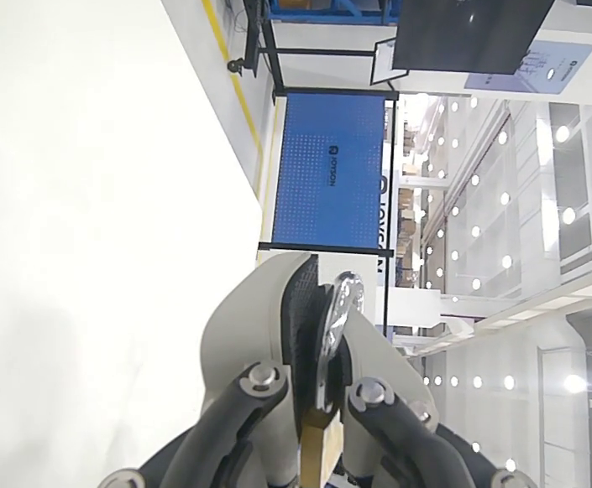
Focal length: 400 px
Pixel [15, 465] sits 21 cm from the camera.
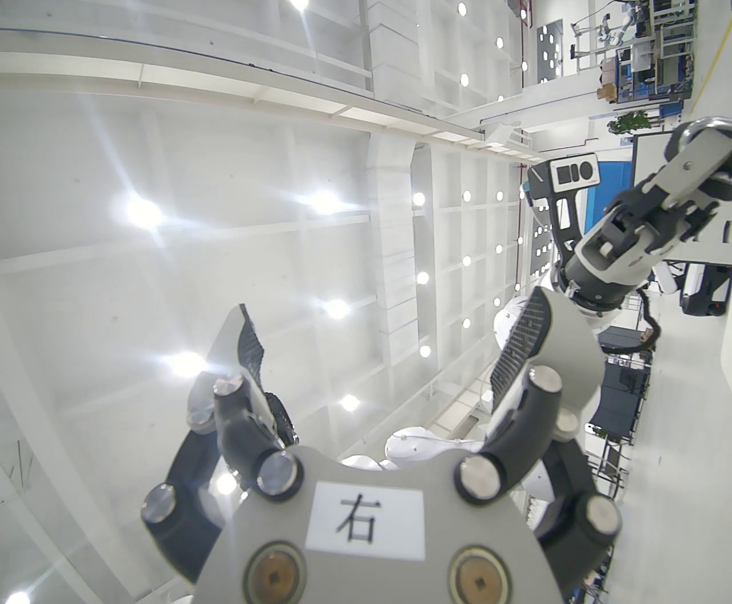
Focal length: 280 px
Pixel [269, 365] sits 285 cm from the camera.
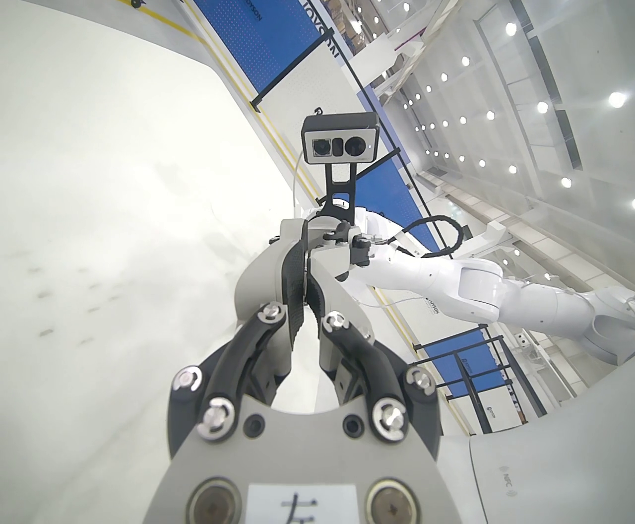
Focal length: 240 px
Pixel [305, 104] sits 260 cm from the camera.
